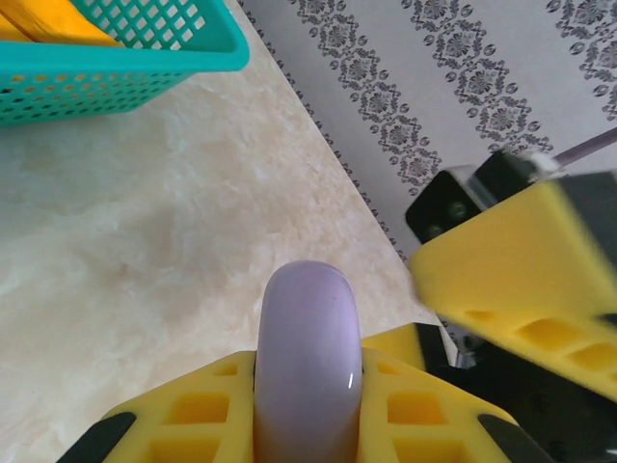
**Question:** Could you estimate how far the round lilac charging case seen at (308, 319) is from the camera? (in millimeters)
**Answer:** 69 mm

**Question:** Is point (114, 350) nearer to the point the photo was taken from than point (485, 392)? Write 1 for yes and 0 for no.
**Answer:** 0

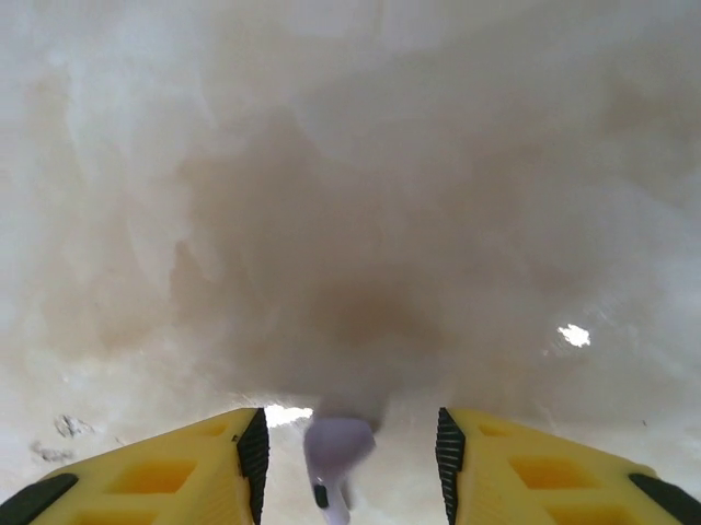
**Question:** Could you estimate how far the blurred lilac earbud seen at (338, 448) is from the camera? (in millimeters)
**Answer:** 99 mm

**Question:** Is point (464, 129) nearer to the point the photo was taken from than point (219, 410)? Write 1 for yes and 0 for no.
**Answer:** 1

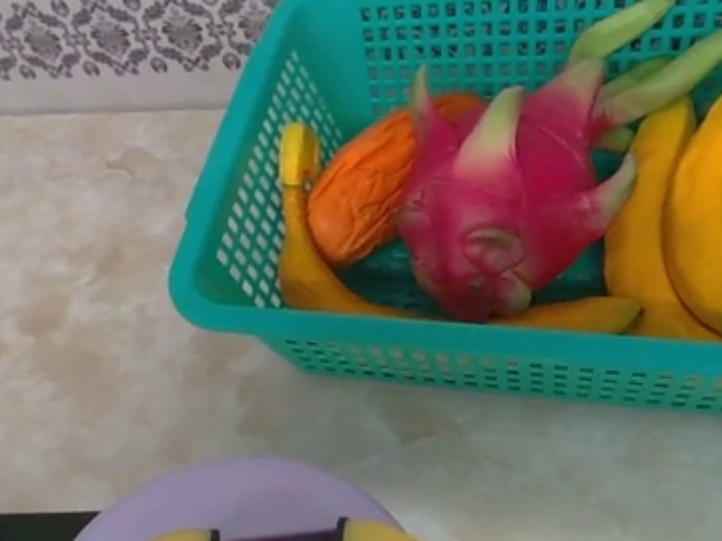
**Question:** Could you estimate how far point (297, 401) is from the camera? (in millimeters)
**Answer:** 441 mm

**Question:** Is point (69, 49) nearer to the point the photo was taken from than point (696, 191)? Write 1 for yes and 0 for no.
**Answer:** 0

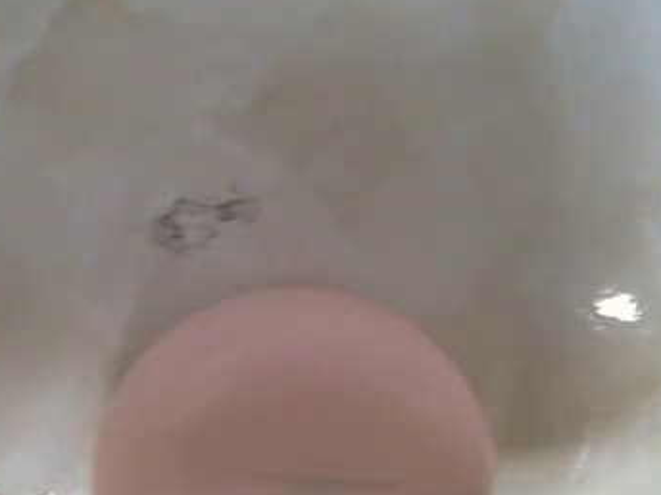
**Question:** Could you estimate how far the pink case seen at (293, 469) is from the camera? (in millimeters)
**Answer:** 94 mm

